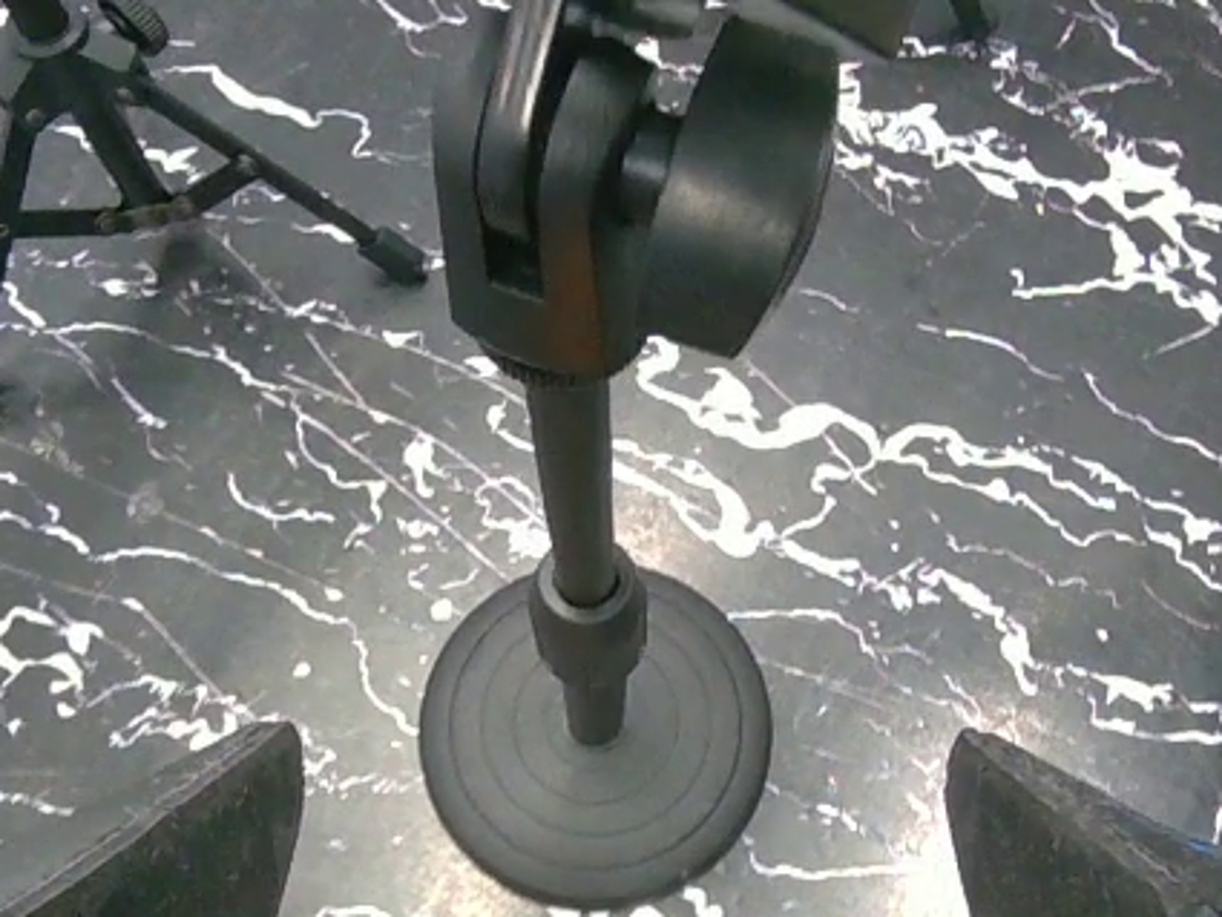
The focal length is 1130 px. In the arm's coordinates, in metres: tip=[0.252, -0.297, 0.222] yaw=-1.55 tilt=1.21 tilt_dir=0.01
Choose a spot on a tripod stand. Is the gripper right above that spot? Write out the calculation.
Tripod stand: at (67, 64)
Spot straight below the gripper: (608, 903)
Offset right in the picture ~ -0.159 m
Offset up in the picture ~ 0.223 m
Picture right, in the arm's axes = (cos(yaw), sin(yaw)) = (cos(-1.55), sin(-1.55)) = (0.021, -1.000)
Picture up, in the arm's axes = (-sin(yaw), cos(yaw)) = (1.000, 0.021)
Move = offset right * picture right + offset up * picture up = -0.159 * (0.021, -1.000) + 0.223 * (1.000, 0.021) = (0.220, 0.164) m
New position = tip + move = (0.252, -0.297) + (0.220, 0.164) = (0.472, -0.133) m
Length of the move = sqrt(0.220**2 + 0.164**2) = 0.274 m
Lined up (within 0.02 m)? 0.274 >= 0.02, so no
